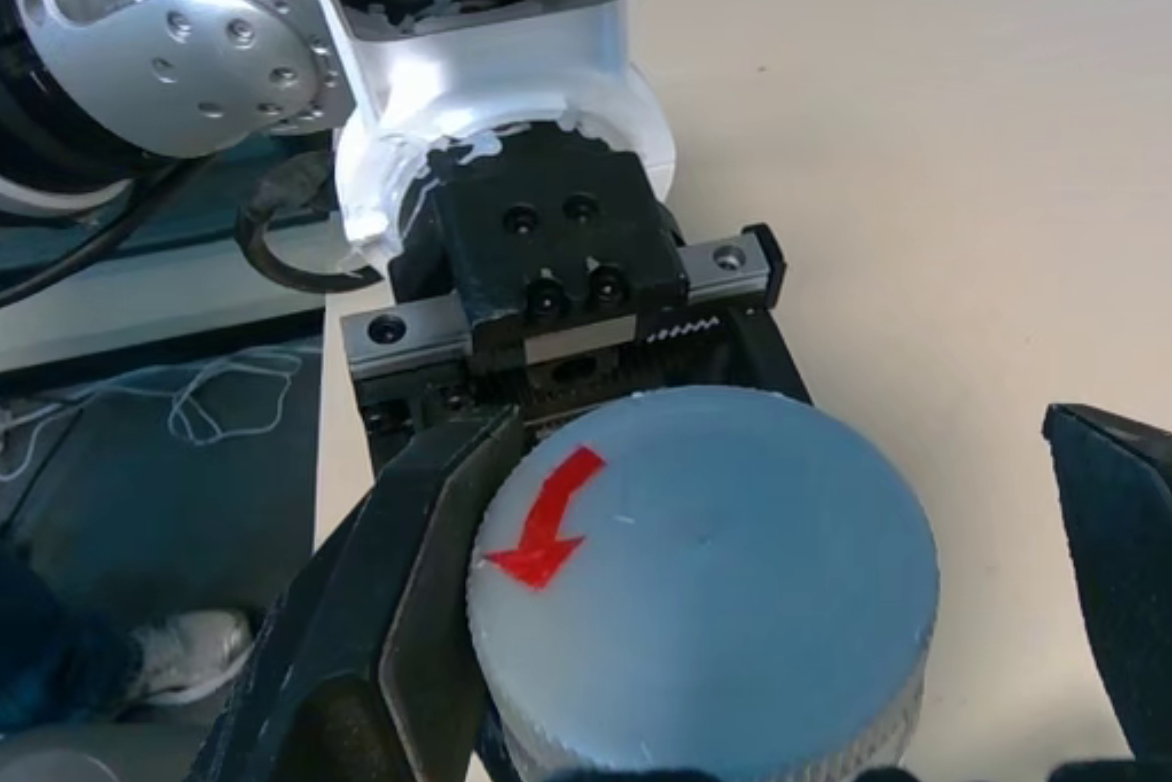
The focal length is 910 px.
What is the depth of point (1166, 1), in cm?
58.0
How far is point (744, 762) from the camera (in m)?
0.08
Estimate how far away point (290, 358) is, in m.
1.27
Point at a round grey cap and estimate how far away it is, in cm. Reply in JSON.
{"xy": [707, 567], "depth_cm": 9.8}
